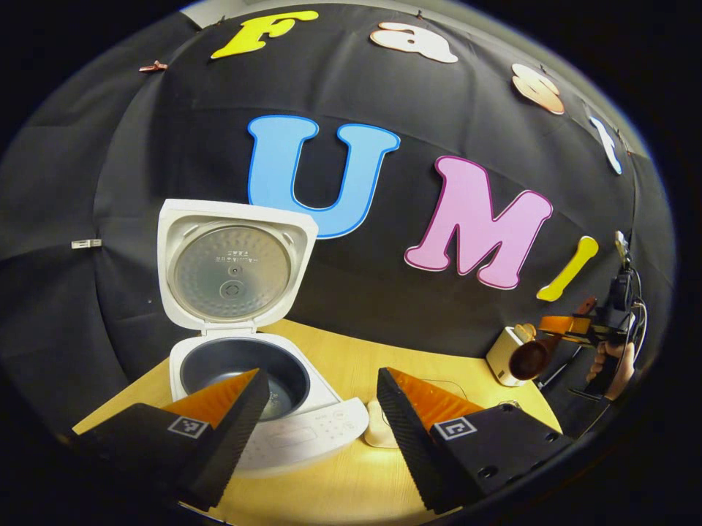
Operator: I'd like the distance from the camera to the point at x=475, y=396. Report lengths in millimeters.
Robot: 499 mm
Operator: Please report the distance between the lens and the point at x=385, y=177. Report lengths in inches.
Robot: 18 in
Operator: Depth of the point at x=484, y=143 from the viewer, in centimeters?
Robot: 40 cm
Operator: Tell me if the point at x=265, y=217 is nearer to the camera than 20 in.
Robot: yes
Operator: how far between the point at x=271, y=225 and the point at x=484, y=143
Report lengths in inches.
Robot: 19 in
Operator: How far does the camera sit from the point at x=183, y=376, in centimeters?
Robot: 23 cm
